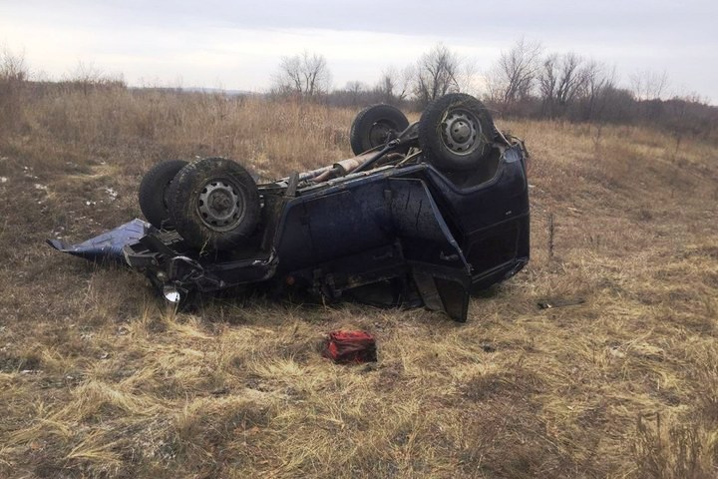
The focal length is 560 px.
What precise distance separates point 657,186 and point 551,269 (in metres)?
12.7

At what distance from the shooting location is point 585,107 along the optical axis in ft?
123

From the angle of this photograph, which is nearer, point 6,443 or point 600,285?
point 6,443

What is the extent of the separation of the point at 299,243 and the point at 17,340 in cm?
214

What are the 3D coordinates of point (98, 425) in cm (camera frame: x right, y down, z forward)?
(-137, 98, 294)

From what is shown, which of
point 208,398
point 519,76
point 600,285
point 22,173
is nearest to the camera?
point 208,398

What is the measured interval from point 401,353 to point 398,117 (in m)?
3.48

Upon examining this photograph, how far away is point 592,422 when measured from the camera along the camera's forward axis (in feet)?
10.2

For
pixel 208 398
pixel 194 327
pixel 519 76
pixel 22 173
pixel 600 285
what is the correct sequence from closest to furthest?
1. pixel 208 398
2. pixel 194 327
3. pixel 600 285
4. pixel 22 173
5. pixel 519 76

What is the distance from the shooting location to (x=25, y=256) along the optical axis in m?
5.72

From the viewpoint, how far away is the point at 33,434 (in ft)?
9.26

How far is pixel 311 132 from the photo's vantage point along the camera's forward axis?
12.1m

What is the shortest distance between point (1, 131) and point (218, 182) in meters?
6.31

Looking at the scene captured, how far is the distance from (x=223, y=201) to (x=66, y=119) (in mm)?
7059

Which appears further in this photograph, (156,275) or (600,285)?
(600,285)

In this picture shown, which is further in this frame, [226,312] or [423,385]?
[226,312]

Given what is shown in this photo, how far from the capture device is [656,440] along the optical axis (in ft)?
8.91

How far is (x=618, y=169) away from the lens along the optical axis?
671 inches

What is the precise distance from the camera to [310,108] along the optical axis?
13570 mm

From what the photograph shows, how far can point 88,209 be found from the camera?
7.03 m

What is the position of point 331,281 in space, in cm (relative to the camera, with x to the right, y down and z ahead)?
(-23, 36, 479)

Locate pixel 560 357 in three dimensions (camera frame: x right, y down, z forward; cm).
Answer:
(142, 83, 395)

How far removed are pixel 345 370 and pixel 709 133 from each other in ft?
113
